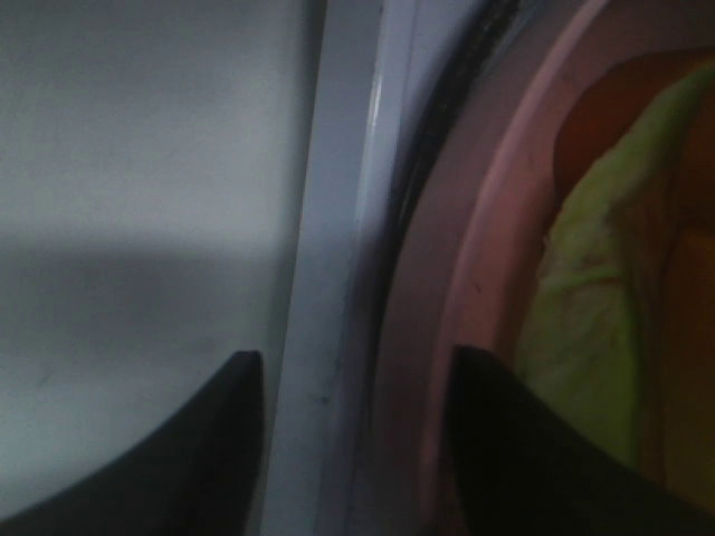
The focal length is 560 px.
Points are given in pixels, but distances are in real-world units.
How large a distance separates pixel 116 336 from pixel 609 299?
4.84 inches

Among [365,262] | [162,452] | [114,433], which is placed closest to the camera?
[162,452]

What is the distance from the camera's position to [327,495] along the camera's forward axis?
0.432ft

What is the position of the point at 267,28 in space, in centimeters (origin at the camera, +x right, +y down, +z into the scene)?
(-2.5, -6.0, 15.5)

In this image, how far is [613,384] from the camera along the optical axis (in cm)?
13.4

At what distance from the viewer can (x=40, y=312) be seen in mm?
136

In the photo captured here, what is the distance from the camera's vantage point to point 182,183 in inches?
5.86

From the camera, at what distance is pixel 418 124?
0.132 meters

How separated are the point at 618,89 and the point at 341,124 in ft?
0.225

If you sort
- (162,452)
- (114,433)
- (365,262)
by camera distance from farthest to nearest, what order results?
(114,433) > (365,262) > (162,452)

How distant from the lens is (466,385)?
10.5 centimetres

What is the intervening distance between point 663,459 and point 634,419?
0.036ft

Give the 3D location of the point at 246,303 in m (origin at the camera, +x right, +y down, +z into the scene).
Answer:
(-0.032, 0.016, 0.162)

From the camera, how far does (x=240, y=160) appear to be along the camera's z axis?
0.156 m

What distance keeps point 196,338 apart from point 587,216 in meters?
0.107

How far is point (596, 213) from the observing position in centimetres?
13.1

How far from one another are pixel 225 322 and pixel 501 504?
0.313 feet

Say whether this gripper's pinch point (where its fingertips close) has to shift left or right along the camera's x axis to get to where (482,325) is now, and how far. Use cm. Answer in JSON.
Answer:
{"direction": "right", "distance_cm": 3.1}

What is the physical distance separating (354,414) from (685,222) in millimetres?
86

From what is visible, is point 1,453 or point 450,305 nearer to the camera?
point 450,305

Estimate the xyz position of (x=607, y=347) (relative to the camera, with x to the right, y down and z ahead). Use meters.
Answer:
(0.059, 0.024, 0.133)

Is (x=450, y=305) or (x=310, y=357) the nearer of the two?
(x=450, y=305)

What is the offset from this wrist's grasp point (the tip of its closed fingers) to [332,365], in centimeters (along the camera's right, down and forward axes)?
(-0.6, -0.4, 0.9)

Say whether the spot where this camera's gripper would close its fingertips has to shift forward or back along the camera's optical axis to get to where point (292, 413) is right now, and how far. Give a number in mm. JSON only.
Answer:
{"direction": "forward", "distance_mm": 19}

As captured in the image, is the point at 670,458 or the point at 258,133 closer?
the point at 670,458

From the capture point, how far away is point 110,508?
64mm

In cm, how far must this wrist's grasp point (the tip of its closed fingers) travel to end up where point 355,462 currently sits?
2.3
